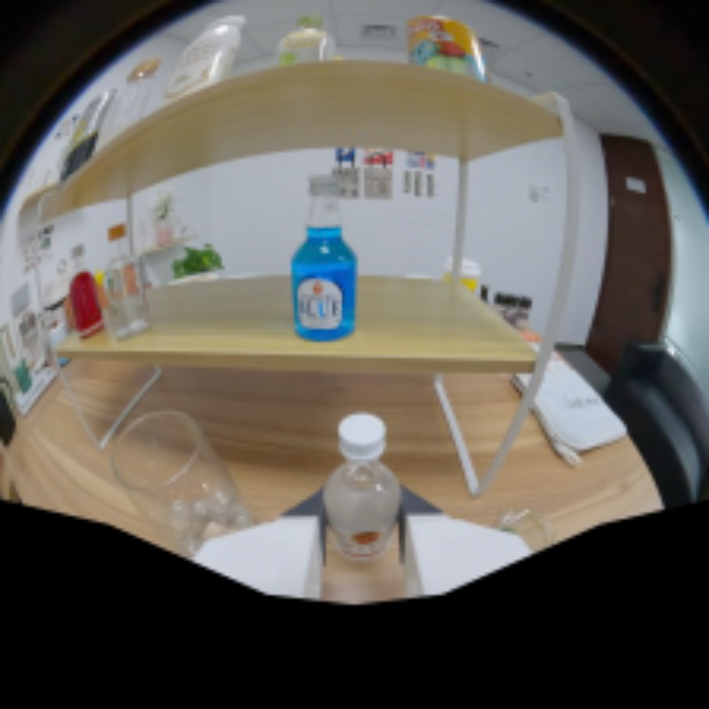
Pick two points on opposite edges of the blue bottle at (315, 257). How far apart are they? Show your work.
Physical size ≈ 3.6 cm
Edges: (292, 257), (356, 257)
Size in pixels = 356 - 292 = 64 px
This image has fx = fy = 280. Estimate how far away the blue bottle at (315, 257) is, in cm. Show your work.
Distance = focal length · physical size / size in pixels = 280 · 3.6 / 64 = 15.8 cm
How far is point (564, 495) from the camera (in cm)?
21.0
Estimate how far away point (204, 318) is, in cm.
20.5
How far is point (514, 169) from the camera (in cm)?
145.6
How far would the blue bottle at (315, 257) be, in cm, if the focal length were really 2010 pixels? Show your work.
Distance = focal length · physical size / size in pixels = 2010 · 3.6 / 64 = 113.1 cm
